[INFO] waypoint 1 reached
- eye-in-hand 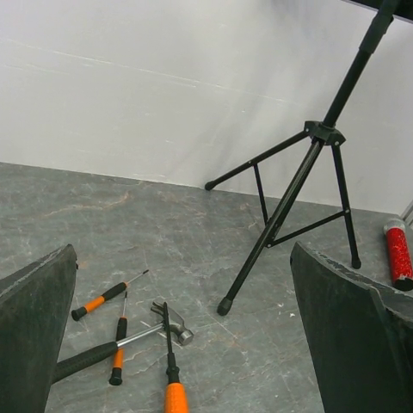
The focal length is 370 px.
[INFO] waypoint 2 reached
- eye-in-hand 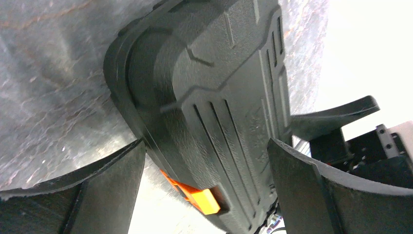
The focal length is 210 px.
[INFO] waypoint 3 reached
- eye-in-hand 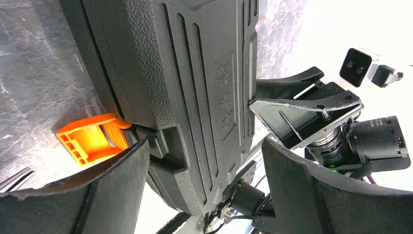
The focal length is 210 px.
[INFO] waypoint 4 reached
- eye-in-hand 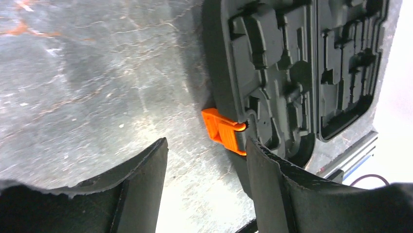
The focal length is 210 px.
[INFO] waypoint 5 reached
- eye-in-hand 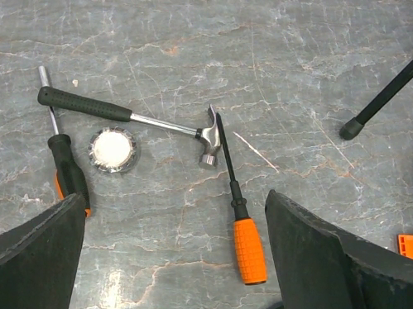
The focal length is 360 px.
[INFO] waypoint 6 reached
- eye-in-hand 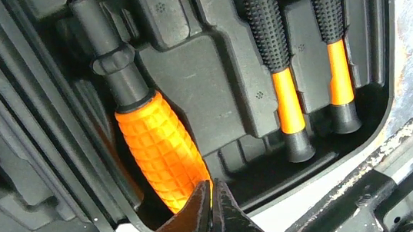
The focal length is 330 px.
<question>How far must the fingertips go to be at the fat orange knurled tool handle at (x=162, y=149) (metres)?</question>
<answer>0.030 metres</answer>
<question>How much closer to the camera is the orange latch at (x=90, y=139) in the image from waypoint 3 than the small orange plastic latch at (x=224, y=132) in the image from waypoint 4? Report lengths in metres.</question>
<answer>0.043 metres</answer>
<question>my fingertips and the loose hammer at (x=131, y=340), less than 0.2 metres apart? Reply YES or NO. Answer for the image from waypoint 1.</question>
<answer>NO</answer>
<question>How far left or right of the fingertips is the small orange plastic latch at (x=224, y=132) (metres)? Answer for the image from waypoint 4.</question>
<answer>0.016 metres right</answer>
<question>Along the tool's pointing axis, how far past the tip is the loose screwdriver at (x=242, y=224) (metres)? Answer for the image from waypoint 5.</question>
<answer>0.098 metres</answer>
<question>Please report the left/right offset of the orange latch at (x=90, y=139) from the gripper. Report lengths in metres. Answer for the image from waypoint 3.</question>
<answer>0.085 metres left</answer>
